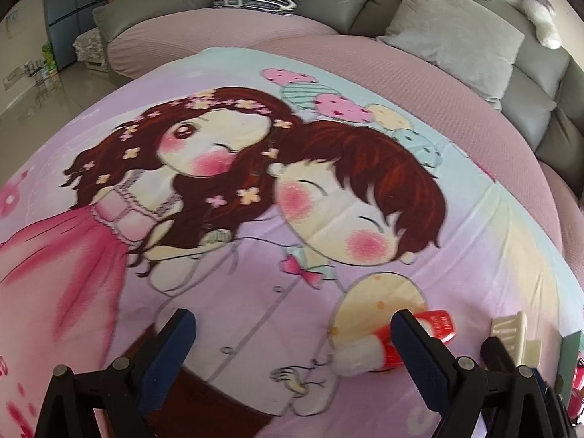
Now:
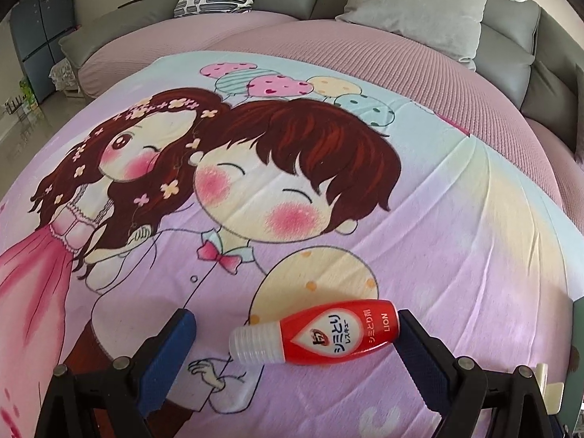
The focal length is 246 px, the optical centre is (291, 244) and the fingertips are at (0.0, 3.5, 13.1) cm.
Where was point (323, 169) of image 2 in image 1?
[391, 202]
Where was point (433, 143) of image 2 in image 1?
[469, 187]
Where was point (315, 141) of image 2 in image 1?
[383, 174]
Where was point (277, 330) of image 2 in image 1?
[372, 343]
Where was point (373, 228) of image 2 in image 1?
[427, 261]
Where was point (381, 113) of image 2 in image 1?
[430, 154]
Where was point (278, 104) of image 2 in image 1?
[347, 128]
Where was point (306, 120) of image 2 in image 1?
[373, 151]
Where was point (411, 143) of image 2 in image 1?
[453, 185]
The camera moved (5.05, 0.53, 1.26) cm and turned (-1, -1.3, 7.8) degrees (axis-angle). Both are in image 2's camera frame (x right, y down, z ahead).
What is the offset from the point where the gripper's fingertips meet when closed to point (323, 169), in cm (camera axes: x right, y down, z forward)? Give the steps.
In image 1: (391, 202)
Lens distortion: too large to triangulate
Depth ≈ 15.2 cm
Right of the camera ≈ 2.0 cm
Down from the camera ≈ -4.8 cm
From the fingertips = (right, down, depth) - fingertips = (2.0, -4.8, 15.2) - (0.0, 3.5, 13.1) = (2.0, -8.3, 2.1) cm
Between the fingers? no
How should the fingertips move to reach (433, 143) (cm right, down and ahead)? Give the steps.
In image 1: (469, 187)
Lens distortion: too large to triangulate
Depth ≈ 18.0 cm
Right of the camera ≈ 12.7 cm
Down from the camera ≈ -9.0 cm
From the fingertips = (right, down, depth) - fingertips = (12.7, -9.0, 18.0) - (0.0, 3.5, 13.1) = (12.7, -12.5, 4.9) cm
Between the fingers? no
